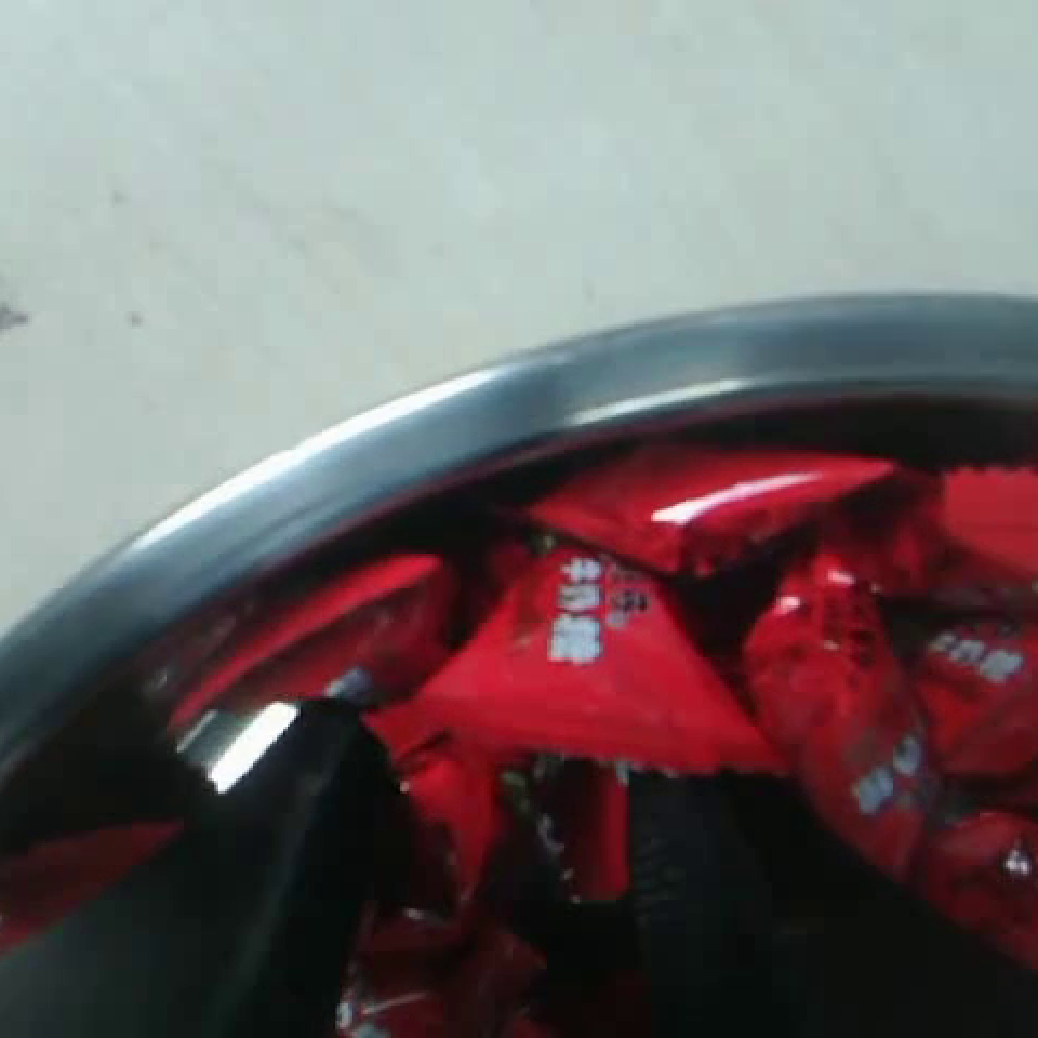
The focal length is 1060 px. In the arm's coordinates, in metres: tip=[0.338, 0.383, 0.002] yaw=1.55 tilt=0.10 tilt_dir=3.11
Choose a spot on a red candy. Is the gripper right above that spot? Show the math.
Red candy: pixel (673, 507)
Spot straight below the gripper: (503, 757)
Offset right in the picture ~ 0.014 m
Offset up in the picture ~ 0.034 m
Picture right, in the arm's axes = (cos(yaw), sin(yaw)) = (cos(1.55), sin(1.55)) = (0.021, 1.000)
Picture up, in the arm's axes = (-sin(yaw), cos(yaw)) = (-1.000, 0.021)
Move = offset right * picture right + offset up * picture up = 0.014 * (0.021, 1.000) + 0.034 * (-1.000, 0.021) = (-0.034, 0.015) m
Target = tip + move = (0.338, 0.383) + (-0.034, 0.015) = (0.304, 0.398) m
Distance to move = sqrt((-0.034)**2 + 0.015**2) = 0.037 m
Lined up (within 0.02 m)? 0.037 >= 0.02, so no
